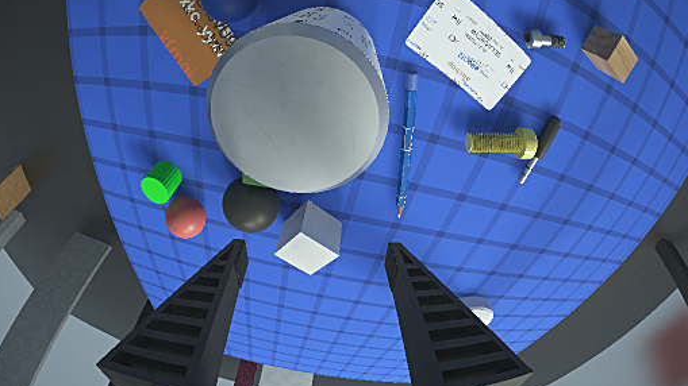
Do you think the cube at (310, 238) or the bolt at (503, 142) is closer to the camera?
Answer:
The bolt is closer.
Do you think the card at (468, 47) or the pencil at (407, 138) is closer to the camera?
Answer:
The card is closer.
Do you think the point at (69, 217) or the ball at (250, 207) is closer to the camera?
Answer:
The ball at (250, 207) is closer.
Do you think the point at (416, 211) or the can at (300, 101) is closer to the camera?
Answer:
The can at (300, 101) is closer.
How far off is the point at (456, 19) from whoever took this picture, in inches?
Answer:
Roughly 6.8 in from the viewpoint.
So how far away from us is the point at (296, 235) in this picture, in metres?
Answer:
Roughly 0.247 m.
